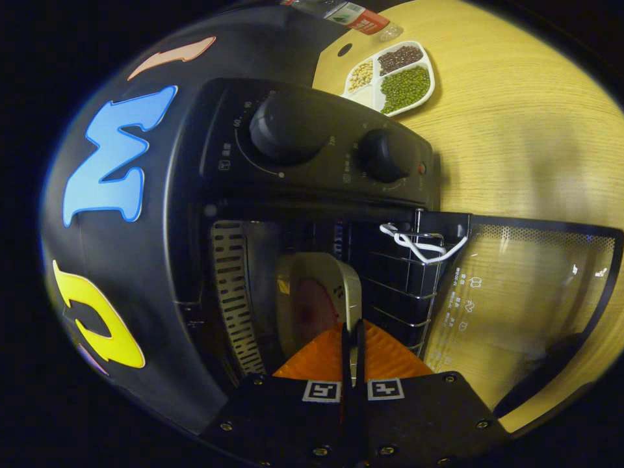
closest between the electric oven located at (296, 195) and pixel (357, 389)	pixel (357, 389)
farther from lens, pixel (402, 112) or pixel (357, 327)	pixel (402, 112)
pixel (364, 384) depth	61 mm
pixel (208, 314) ↔ the electric oven located at (296, 195) distance	78 mm
closest to lens, pixel (445, 257) or pixel (279, 379)	pixel (279, 379)
pixel (208, 314) depth	84 mm
